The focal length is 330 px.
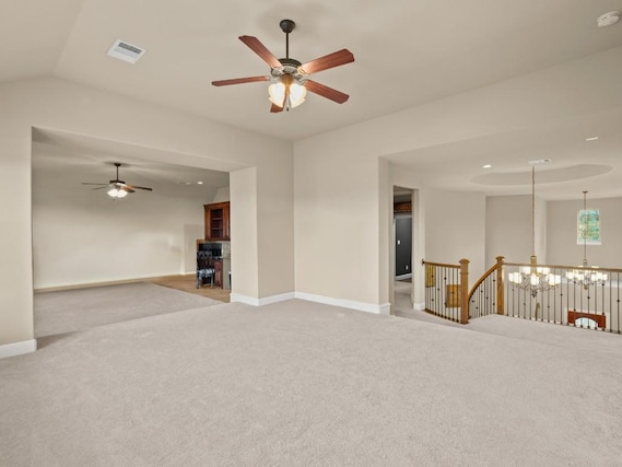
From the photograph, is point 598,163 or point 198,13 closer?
point 198,13

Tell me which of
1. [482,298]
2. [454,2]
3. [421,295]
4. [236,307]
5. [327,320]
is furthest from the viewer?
[482,298]

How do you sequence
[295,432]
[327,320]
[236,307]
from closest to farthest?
1. [295,432]
2. [327,320]
3. [236,307]

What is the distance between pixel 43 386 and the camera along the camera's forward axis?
8.54 ft

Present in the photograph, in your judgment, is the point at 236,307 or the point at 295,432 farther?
the point at 236,307

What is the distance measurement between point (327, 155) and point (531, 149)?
9.66 feet

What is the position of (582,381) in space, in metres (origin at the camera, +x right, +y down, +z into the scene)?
(2.19, 1.19, 2.67)

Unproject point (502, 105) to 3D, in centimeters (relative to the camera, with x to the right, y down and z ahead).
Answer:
(214, -143, 368)

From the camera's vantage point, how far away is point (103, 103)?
151 inches

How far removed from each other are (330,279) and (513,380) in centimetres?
312

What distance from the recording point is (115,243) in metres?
8.91

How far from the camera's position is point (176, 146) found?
4453mm

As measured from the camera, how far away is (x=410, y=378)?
8.93 feet

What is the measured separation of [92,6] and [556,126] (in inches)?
173

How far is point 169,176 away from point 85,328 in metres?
4.83

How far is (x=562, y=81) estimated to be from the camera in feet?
10.9

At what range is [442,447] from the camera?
186 cm

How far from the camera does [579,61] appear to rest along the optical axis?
322cm

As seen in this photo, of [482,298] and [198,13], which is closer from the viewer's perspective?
[198,13]

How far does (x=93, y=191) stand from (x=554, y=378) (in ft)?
32.4

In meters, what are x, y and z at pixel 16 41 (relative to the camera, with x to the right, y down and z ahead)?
(-2.36, -1.54, 2.63)

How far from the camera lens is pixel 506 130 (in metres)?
3.67

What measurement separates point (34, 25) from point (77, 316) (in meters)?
4.09
